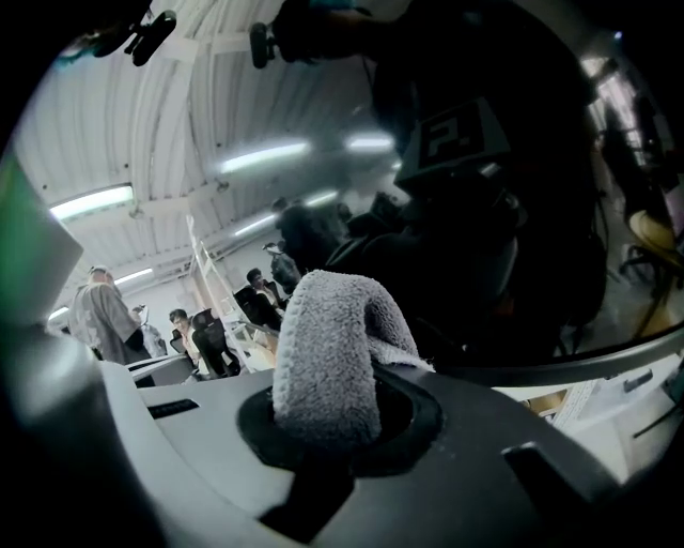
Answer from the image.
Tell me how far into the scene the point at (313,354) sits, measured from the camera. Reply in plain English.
Roughly 2.2 inches.
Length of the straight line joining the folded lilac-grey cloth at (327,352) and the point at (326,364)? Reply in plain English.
approx 0.2 inches
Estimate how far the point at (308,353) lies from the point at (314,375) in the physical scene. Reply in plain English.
They're about 0.3 inches apart.
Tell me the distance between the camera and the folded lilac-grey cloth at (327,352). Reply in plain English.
Approximately 2.3 inches.
